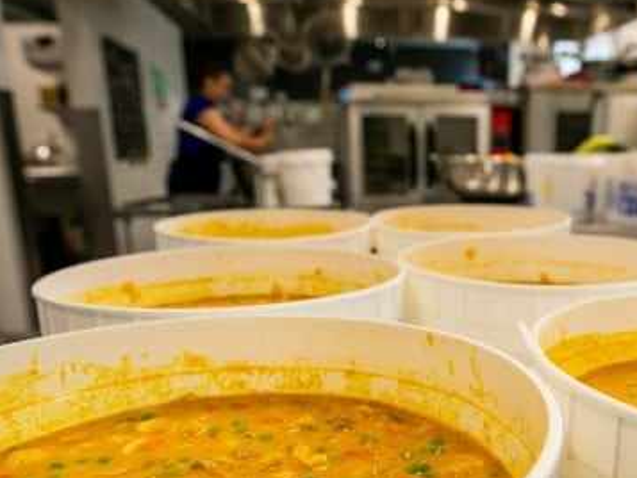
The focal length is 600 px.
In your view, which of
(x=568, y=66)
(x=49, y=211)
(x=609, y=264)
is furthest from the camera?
(x=568, y=66)

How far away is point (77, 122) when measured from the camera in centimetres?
459

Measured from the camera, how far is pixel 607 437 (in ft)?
1.72

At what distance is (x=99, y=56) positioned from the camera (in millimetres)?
4875

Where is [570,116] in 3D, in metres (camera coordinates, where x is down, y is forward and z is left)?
(-0.88, 4.23, -1.81)

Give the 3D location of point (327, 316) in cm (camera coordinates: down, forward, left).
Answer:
(13, 98, -2)

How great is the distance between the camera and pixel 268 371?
1017 mm

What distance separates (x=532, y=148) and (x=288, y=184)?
7.02ft

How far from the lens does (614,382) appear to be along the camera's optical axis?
0.90m

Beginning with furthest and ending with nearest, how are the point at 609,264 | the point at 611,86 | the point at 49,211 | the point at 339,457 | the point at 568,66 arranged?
the point at 568,66 > the point at 49,211 > the point at 611,86 > the point at 609,264 > the point at 339,457

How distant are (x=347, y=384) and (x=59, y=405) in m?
0.42

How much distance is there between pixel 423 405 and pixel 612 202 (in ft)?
5.77

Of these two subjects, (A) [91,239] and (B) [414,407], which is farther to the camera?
(A) [91,239]

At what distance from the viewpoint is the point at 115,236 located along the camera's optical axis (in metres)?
4.17

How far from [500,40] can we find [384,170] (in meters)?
1.68

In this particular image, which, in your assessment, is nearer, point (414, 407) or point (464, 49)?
point (414, 407)

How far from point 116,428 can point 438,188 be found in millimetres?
3033

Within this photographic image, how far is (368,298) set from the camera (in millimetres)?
1063

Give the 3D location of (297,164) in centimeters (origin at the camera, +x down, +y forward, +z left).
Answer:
(-32, 291, 7)

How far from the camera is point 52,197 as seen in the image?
214 inches

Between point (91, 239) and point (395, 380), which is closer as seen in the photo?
point (395, 380)

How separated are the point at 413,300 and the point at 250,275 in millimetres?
525

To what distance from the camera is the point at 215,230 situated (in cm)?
214
